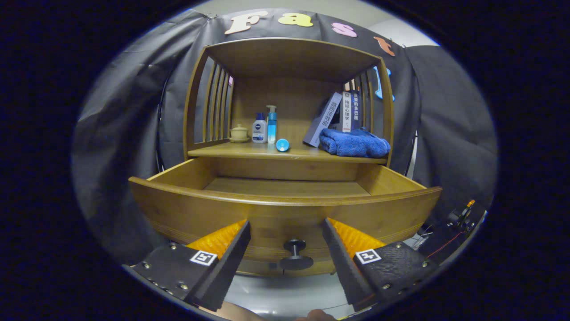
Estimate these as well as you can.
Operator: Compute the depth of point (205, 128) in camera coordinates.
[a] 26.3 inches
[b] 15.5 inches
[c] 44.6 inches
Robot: [b]
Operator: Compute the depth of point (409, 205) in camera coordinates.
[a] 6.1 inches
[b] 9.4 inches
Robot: [a]
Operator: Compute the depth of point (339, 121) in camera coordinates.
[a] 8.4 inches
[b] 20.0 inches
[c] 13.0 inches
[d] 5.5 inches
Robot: [b]
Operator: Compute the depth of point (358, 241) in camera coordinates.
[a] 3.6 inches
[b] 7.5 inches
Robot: [a]
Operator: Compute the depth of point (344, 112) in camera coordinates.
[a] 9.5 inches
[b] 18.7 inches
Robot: [b]
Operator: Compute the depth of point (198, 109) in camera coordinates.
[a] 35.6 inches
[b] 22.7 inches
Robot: [b]
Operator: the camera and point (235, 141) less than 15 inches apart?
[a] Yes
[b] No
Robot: [b]
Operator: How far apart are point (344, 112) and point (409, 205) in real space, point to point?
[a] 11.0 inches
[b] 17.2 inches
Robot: [b]
